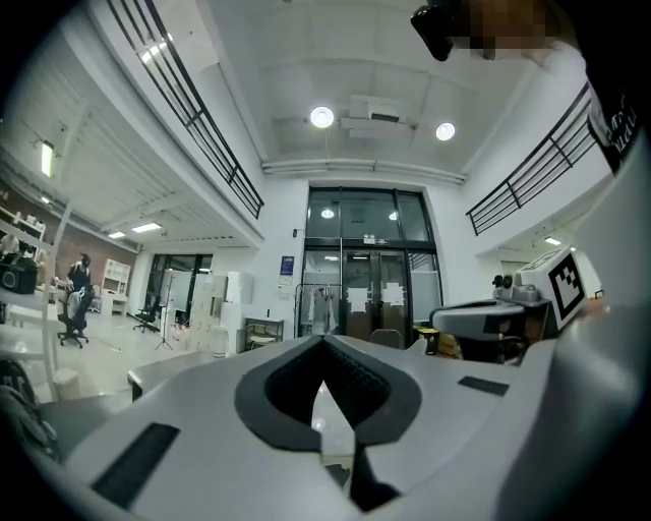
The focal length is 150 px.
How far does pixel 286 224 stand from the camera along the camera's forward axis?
12.002 ft

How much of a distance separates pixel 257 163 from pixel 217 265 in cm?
292.1

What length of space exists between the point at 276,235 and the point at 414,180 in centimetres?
424.7

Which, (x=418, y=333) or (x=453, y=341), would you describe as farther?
(x=418, y=333)

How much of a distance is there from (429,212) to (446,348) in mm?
3475

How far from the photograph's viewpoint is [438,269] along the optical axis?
10.932 feet

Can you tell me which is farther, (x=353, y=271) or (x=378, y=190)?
(x=378, y=190)

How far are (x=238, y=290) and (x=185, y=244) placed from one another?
8.755 feet

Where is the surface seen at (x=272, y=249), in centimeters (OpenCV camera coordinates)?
(-113.8, -26.9, 348.0)

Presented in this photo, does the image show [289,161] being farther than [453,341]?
Yes

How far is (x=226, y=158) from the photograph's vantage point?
7.229 feet

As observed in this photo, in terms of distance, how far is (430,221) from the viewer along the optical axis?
12.098ft

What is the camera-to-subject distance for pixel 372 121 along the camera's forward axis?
2.750 meters

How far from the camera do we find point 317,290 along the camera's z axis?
10.056 feet

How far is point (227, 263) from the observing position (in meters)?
3.464

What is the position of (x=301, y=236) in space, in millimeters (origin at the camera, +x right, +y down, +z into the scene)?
(-452, -578, 3533)

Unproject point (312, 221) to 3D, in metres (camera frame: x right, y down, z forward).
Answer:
(-0.218, -1.061, 3.983)

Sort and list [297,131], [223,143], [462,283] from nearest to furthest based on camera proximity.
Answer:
[223,143] < [462,283] < [297,131]

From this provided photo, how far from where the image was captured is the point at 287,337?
288.3 centimetres

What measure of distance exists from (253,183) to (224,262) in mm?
2114

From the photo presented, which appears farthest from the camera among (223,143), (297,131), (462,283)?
(297,131)

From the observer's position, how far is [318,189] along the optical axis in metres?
4.306

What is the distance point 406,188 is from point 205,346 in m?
6.486
